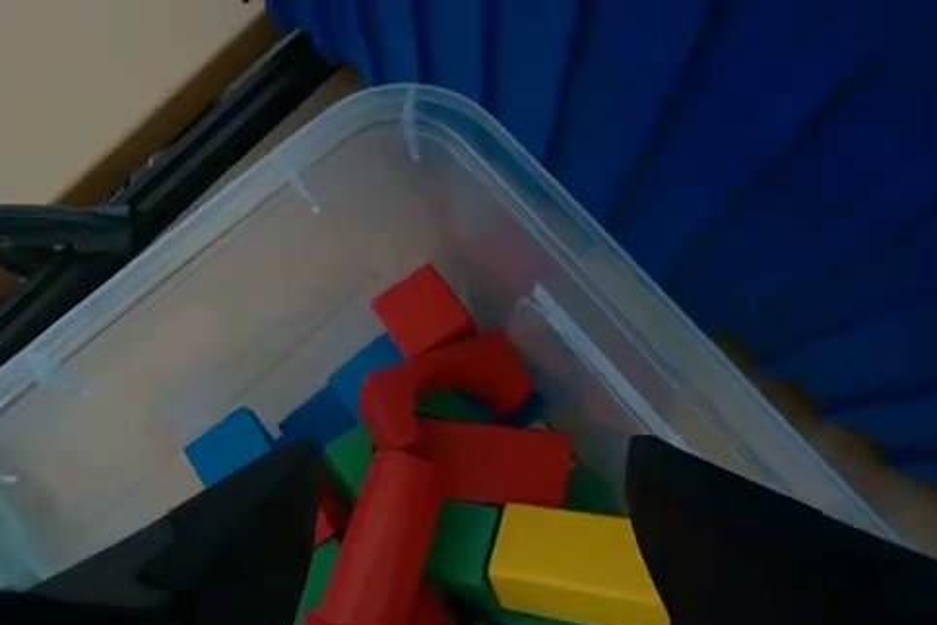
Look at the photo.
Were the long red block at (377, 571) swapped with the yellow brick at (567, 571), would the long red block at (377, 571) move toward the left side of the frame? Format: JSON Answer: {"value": "no"}
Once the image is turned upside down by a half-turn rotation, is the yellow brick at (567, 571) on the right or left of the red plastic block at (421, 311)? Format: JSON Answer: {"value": "left"}
